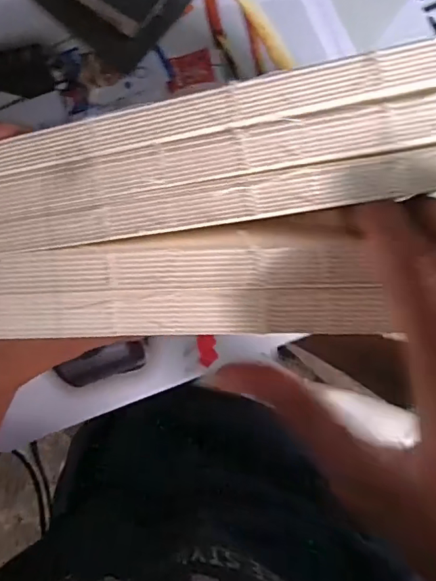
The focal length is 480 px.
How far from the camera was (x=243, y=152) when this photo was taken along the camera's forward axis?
0.546 ft

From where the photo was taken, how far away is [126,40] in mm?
296

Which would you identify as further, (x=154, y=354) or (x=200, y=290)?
(x=154, y=354)

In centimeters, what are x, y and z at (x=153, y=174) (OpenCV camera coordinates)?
(-2.2, -4.1, 16.4)

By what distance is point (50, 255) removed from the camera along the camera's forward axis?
0.165 m

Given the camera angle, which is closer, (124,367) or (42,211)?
(42,211)

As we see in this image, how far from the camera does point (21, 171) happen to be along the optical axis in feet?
0.522

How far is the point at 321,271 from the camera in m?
0.175

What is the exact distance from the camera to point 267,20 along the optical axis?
0.310m

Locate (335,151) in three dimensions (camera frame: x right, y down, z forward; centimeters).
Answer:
(4.1, -4.9, 16.9)

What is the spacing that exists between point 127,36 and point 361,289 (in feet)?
0.768

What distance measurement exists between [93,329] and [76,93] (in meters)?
0.205

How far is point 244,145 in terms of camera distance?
166mm

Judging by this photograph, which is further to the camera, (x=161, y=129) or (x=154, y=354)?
(x=154, y=354)

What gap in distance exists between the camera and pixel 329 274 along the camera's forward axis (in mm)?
175

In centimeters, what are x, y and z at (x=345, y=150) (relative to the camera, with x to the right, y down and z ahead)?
(4.4, -4.9, 17.0)

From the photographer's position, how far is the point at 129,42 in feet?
0.972

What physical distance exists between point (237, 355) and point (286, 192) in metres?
0.184

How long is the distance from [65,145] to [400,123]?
0.388 feet

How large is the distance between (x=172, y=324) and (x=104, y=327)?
0.024 metres

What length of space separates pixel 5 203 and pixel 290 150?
10.3cm
